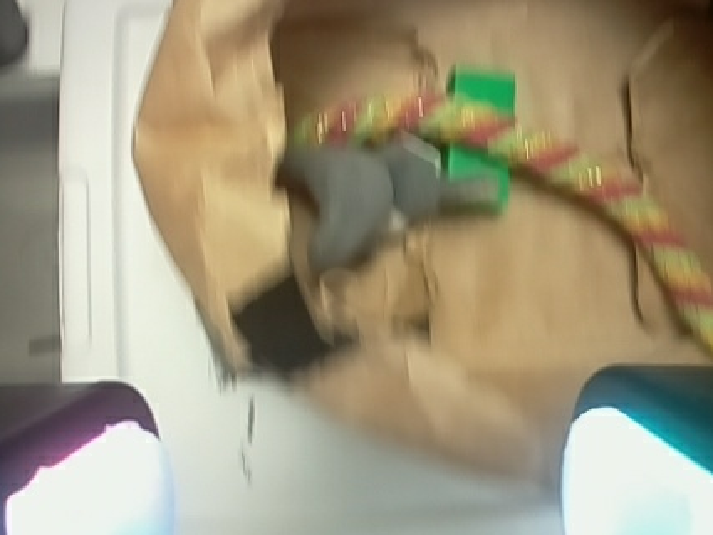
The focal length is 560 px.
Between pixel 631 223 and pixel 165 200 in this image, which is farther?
pixel 631 223

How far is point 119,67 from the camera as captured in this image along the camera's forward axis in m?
0.26

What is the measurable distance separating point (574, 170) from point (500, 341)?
83 millimetres

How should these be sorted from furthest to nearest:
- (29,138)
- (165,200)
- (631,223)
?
(29,138) > (631,223) > (165,200)

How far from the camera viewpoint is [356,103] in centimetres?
23.8

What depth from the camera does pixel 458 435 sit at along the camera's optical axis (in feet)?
0.46

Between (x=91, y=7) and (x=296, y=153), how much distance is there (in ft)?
0.47

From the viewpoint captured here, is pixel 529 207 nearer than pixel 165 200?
No

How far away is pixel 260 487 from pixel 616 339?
0.580 feet

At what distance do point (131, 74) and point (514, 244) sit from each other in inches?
7.99

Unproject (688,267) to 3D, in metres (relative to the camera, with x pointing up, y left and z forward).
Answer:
(-0.001, -0.144, 0.237)

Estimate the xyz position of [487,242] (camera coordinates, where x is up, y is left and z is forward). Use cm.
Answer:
(1.1, -6.0, 25.7)

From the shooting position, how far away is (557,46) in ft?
0.84

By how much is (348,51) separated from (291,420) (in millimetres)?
175

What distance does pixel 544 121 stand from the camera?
0.846 ft

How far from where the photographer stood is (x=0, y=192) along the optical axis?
321 mm

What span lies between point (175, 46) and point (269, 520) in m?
0.21

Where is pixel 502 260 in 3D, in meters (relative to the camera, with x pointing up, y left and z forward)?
(0.003, -0.067, 0.257)

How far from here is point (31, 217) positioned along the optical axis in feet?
1.05

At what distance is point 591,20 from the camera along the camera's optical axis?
255mm

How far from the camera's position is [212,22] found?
5.74 inches

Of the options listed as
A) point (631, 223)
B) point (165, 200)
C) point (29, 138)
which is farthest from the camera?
point (29, 138)
